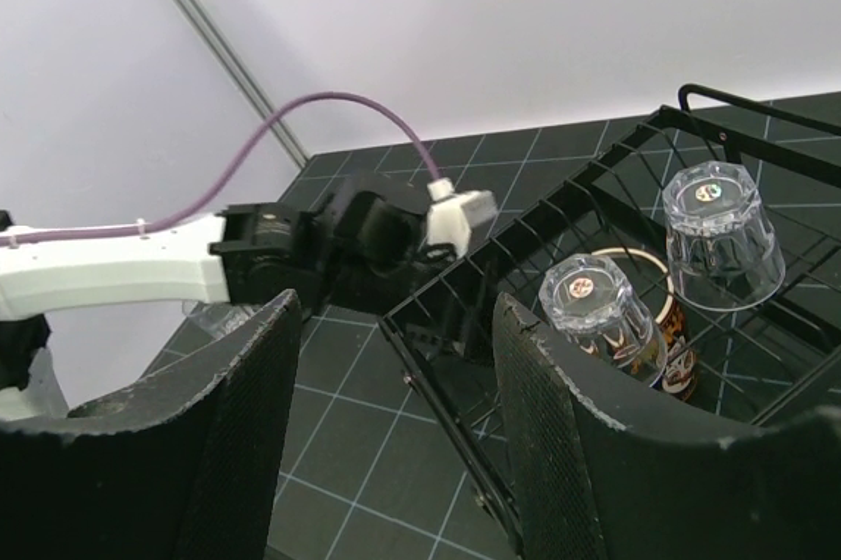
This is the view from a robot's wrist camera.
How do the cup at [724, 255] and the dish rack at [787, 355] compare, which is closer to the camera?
the cup
